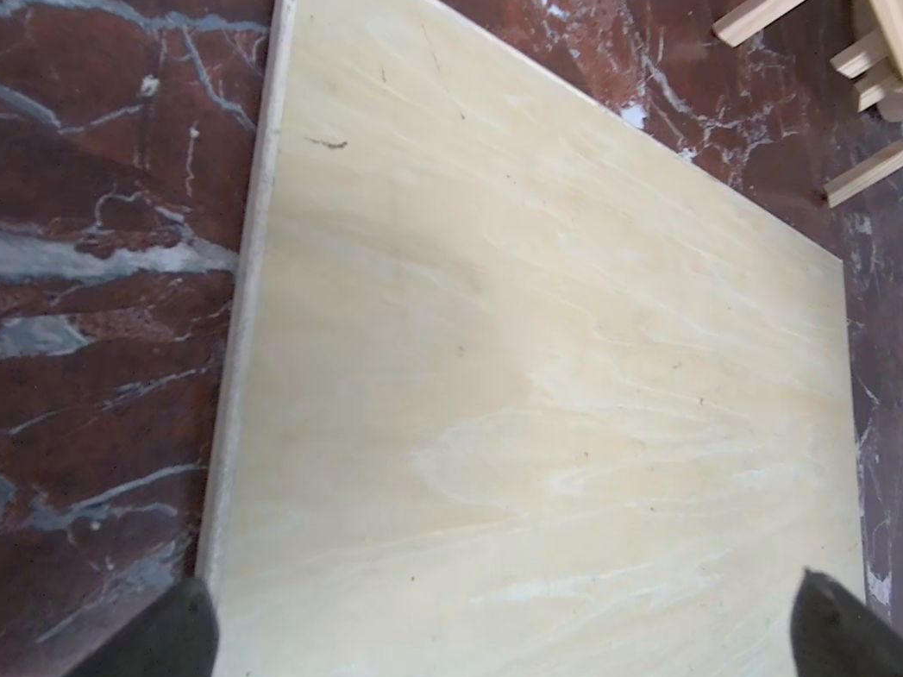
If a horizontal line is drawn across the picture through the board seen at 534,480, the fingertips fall below it.
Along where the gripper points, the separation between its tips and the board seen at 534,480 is 8.6 centimetres.
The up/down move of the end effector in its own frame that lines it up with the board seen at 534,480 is 6.0 centimetres down.
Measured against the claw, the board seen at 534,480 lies right.
